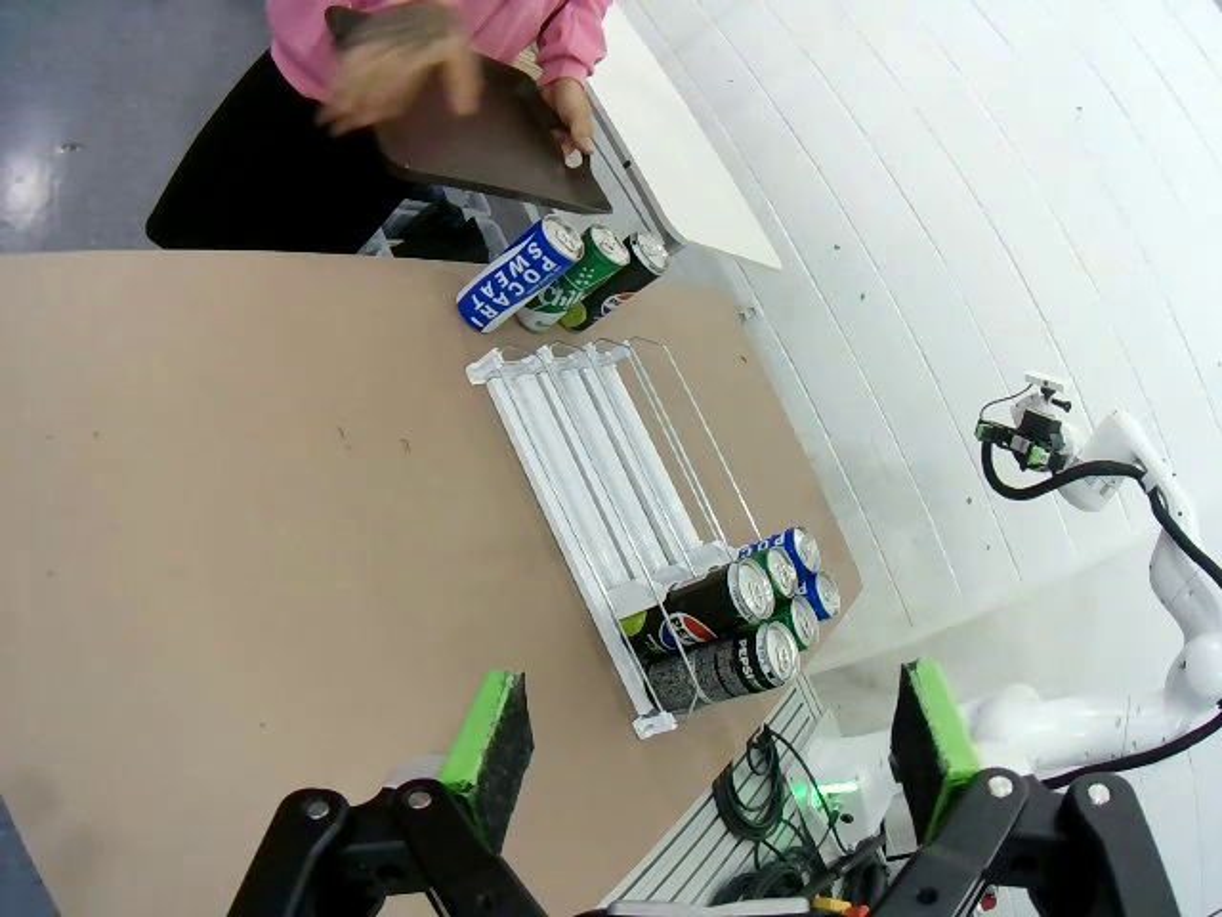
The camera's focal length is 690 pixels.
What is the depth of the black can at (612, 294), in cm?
77.3
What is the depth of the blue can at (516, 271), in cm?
65.0
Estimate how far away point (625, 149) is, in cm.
118.3
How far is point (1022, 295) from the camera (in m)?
1.651
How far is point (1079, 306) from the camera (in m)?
1.549
